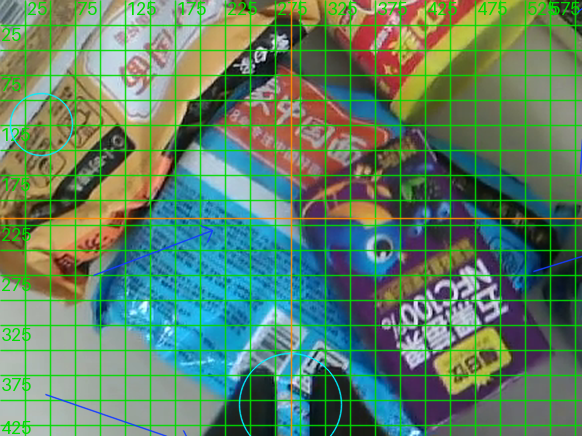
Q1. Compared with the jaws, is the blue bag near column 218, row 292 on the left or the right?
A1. Left

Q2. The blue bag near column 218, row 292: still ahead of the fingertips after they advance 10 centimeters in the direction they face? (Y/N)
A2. Y

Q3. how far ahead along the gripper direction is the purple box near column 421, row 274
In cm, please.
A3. 9.5 centimeters

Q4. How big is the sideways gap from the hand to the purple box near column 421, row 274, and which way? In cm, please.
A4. Right by 4.2 centimeters

